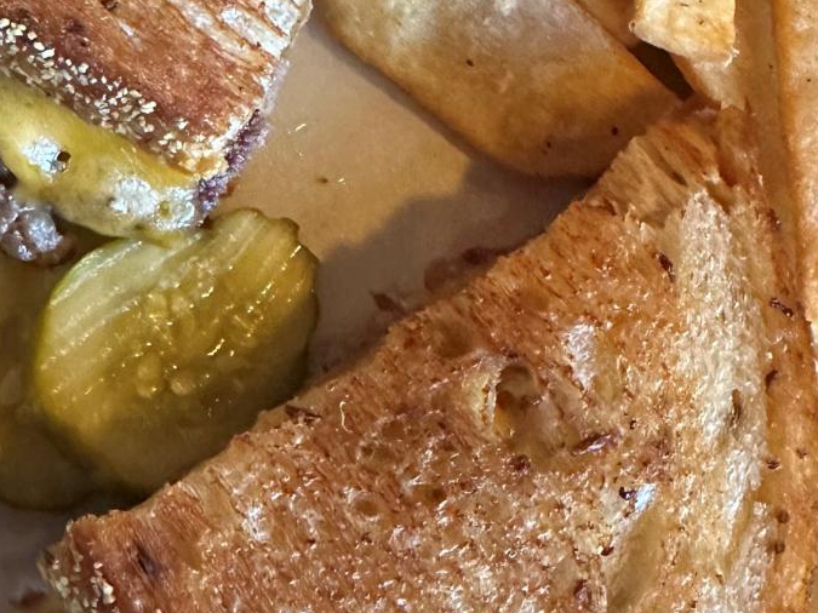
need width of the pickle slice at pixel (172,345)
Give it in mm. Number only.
28
